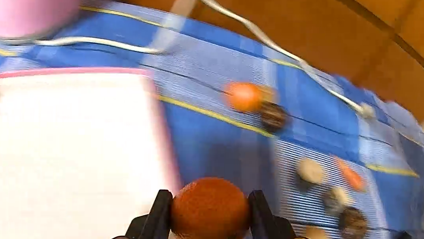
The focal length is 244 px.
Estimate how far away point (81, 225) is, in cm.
15.0
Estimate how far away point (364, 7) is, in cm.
35.3
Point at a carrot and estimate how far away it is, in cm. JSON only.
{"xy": [349, 175], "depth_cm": 28.4}
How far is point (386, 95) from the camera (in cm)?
50.5
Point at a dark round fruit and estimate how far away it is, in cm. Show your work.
Position in the image: (274, 115)
Edge pixels: (260, 108), (285, 126)
Span in pixels = √((285 - 260)² + (126 - 108)²) = 31 px
Physical span ≈ 3.6 cm
Distance from the camera = focal length × physical span / span in pixels = 244 × 3.6 / 31 = 28.3 cm
